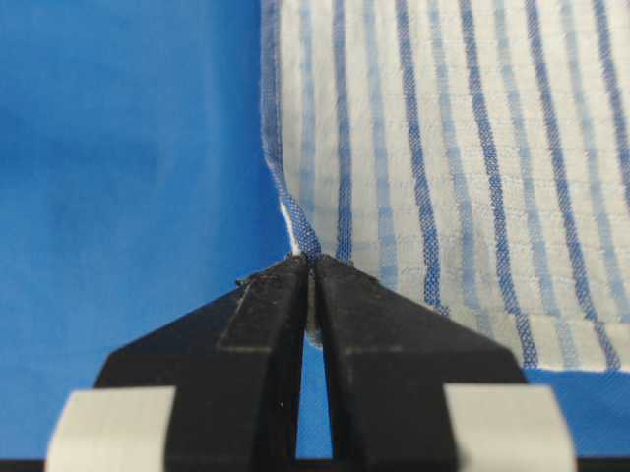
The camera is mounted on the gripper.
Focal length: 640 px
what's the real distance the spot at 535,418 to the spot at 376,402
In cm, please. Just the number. 1.9
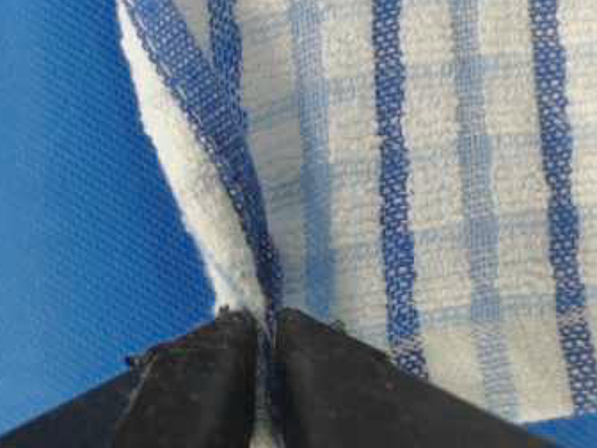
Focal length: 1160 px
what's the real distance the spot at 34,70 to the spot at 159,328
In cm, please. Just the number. 5.1
